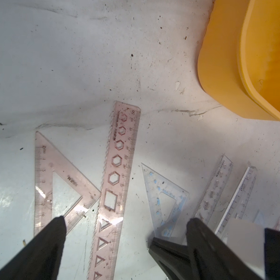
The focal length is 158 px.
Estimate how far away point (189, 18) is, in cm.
19.5
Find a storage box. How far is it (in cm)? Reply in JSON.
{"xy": [219, 71], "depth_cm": 17.0}
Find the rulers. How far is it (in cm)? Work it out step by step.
Location: (118, 169)
Edge pixels: (101, 190), (127, 194)
Apparent span = sqrt((127 - 101)**2 + (194 - 190)**2) = 26 px
Actual span ~ 3.0 cm
Depth = focal length * actual span / apparent span = 158 * 3.0 / 26 = 18.2 cm
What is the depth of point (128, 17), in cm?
16.4
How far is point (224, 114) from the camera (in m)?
0.235
